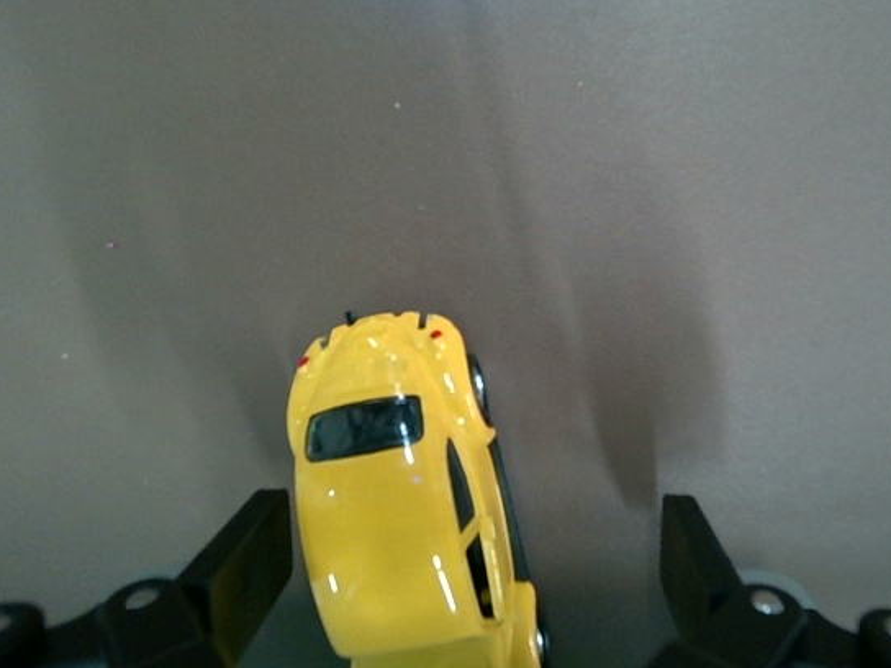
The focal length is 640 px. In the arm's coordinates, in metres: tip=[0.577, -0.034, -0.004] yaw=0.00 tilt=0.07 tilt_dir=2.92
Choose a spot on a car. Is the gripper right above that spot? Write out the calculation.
Car: pixel (402, 496)
Where the gripper would land: (481, 508)
Error right in the picture: about -0.011 m
Error up in the picture: about 0.021 m
Picture right, in the arm's axes = (cos(yaw), sin(yaw)) = (cos(0.00), sin(0.00)) = (1.000, 0.000)
Picture up, in the arm's axes = (-sin(yaw), cos(yaw)) = (0.000, 1.000)
Move = error right * picture right + error up * picture up = -0.011 * (1.000, 0.000) + 0.021 * (0.000, 1.000) = (-0.011, 0.021) m
Target = tip + move = (0.577, -0.034) + (-0.011, 0.021) = (0.566, -0.013) m
Length of the move = sqrt((-0.011)^2 + 0.021^2) = 0.024 m
Lined up (within 0.02 m)? 0.024 >= 0.02, so no
